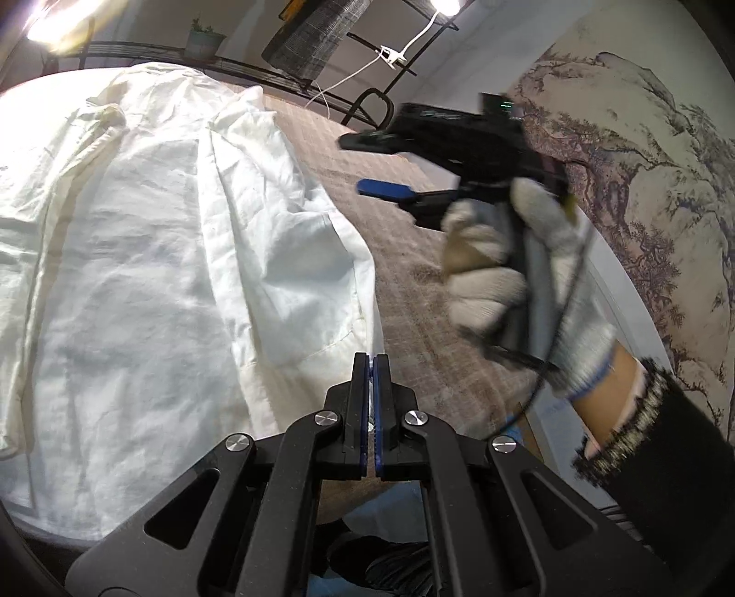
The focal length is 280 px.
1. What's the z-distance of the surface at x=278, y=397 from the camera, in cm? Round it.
15
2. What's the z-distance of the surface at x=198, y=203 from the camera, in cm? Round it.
20
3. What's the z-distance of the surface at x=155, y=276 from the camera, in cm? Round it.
15
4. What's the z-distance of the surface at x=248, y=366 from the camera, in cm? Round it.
15
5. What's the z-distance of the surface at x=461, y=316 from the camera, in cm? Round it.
17
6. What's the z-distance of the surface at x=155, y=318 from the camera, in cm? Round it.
13
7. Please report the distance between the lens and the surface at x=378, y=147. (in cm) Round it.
18
